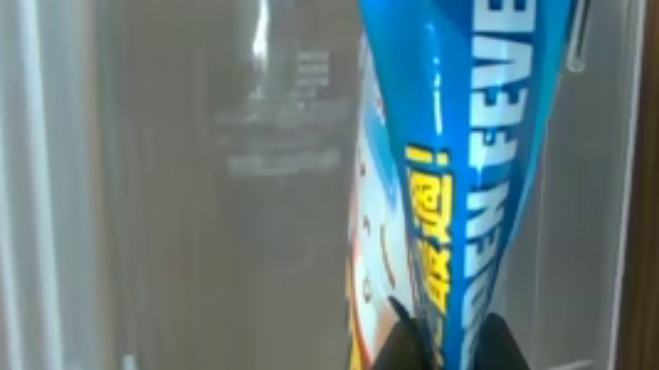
What's the distance to the spot at (x=541, y=336) from the camera position, in cm? A rough figure will do.
Answer:
30
Which is farther from the spot the photo was taken from, the spot at (x=220, y=30) or the blue packet located at (x=470, y=16)?
Answer:
spot at (x=220, y=30)
How much distance separates the camera from the spot at (x=554, y=196), in cm? A rough figure will do.
Answer:
29
Could you tell me how far apart the blue packet located at (x=470, y=16) and the spot at (x=541, y=336) really are, in cm? A rough figure will do.
Answer:
26
I'd like the distance from the camera to the spot at (x=161, y=255). Answer in cm. A rough figure will do.
Answer:
27
